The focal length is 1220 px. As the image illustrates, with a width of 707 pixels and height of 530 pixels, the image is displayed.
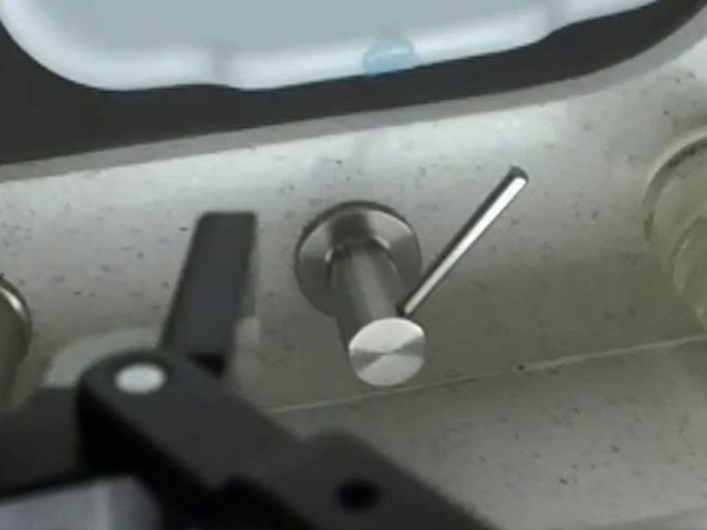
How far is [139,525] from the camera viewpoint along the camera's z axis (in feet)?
0.38

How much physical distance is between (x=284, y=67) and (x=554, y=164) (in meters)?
0.12

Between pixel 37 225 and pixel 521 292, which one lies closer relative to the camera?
pixel 37 225

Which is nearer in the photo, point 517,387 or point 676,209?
point 676,209

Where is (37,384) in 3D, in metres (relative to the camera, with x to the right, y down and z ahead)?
(-0.129, 0.048, 0.507)

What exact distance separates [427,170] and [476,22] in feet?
0.21

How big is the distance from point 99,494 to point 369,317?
330mm

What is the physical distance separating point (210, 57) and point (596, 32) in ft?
0.53

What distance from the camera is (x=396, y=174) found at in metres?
0.49

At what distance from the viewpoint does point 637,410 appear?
0.51 metres

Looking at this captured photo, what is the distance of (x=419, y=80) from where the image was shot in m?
0.50

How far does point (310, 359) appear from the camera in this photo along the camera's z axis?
20.57 inches

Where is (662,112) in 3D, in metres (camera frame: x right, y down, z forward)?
(0.126, -0.062, 0.493)

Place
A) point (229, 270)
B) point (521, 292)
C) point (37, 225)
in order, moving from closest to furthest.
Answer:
point (229, 270) → point (37, 225) → point (521, 292)

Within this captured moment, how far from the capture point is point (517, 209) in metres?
0.50

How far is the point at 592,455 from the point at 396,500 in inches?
16.13

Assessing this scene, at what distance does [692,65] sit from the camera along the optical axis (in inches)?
19.12

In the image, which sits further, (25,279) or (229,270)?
(25,279)

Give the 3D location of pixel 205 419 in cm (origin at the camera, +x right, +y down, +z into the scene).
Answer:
(-1.3, 1.4, 11.3)

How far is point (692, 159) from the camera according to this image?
19.49 inches

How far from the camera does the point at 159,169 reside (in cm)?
46.9

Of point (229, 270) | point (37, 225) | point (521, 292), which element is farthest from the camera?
point (521, 292)

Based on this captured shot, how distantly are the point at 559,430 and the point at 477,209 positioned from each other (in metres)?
0.10
